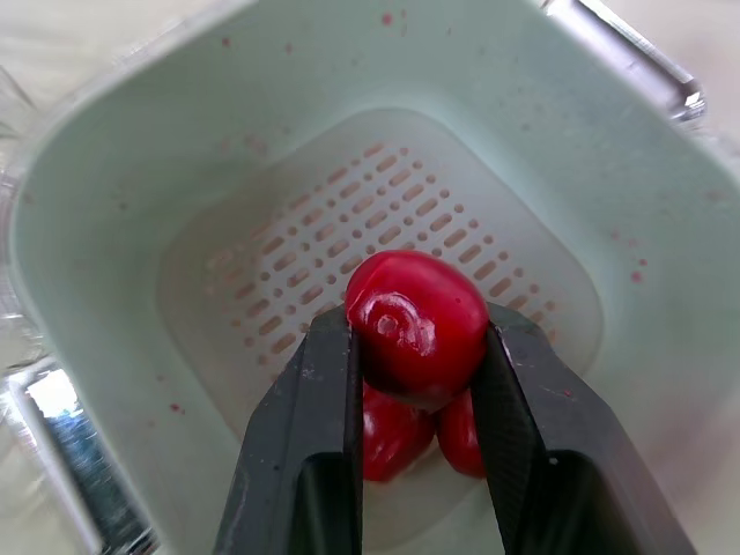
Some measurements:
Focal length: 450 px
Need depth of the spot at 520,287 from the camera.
7 in
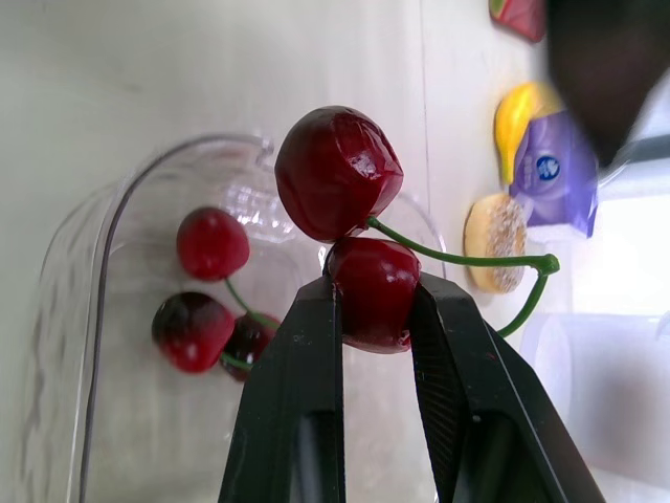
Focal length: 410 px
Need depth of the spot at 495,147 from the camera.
17 in
